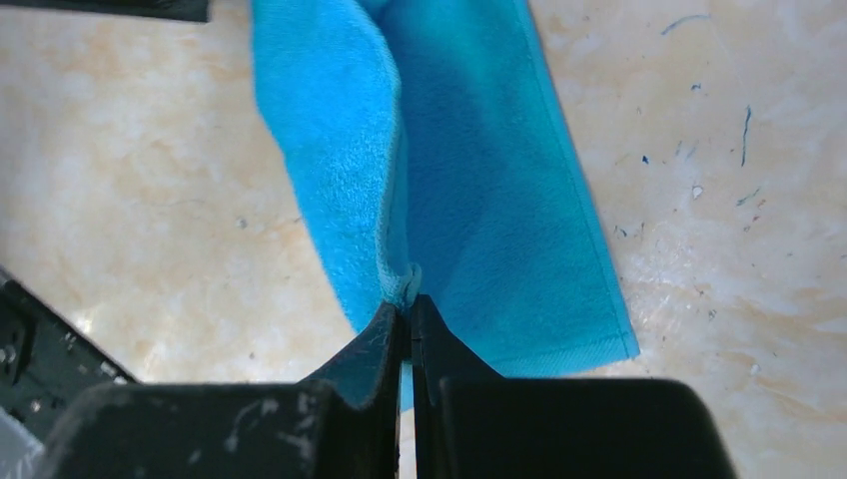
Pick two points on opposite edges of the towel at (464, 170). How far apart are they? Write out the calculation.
Physical span ~ 14.6 cm
Edges: (305, 223), (568, 137)
Span in pixels = sqrt((568 - 305)**2 + (223 - 137)**2) = 277 px
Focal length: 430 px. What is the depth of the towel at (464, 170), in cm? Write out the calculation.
Distance = focal length * physical span / span in pixels = 430 * 14.6 / 277 = 22.7 cm
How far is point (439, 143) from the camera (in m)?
0.216
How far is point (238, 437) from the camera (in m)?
0.031
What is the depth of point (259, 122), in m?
0.261
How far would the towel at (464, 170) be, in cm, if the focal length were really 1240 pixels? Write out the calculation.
Distance = focal length * physical span / span in pixels = 1240 * 14.6 / 277 = 65.4 cm
